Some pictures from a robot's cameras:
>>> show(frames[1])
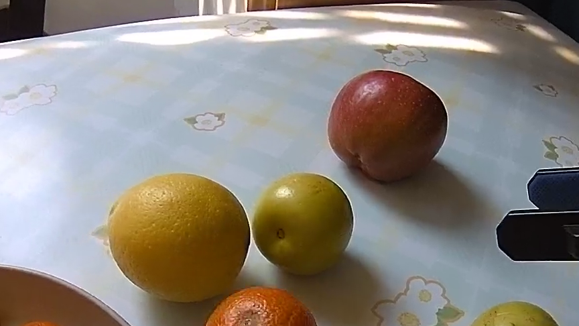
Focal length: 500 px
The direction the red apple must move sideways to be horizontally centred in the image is left.
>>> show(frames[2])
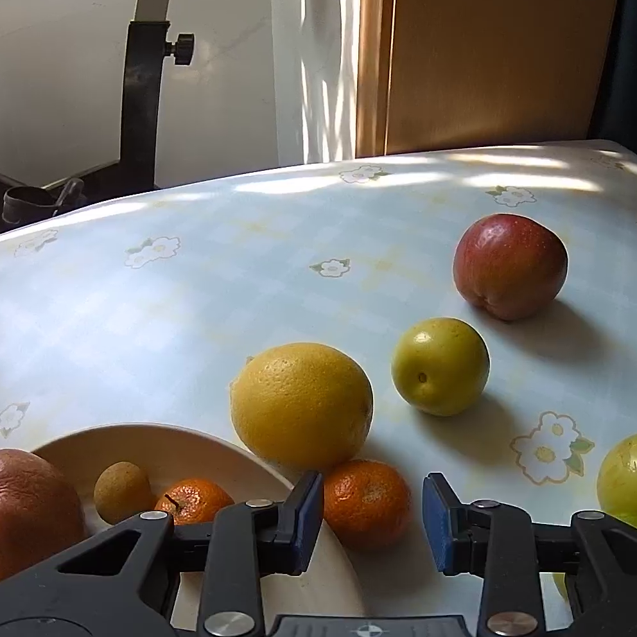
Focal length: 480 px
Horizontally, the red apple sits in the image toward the right.
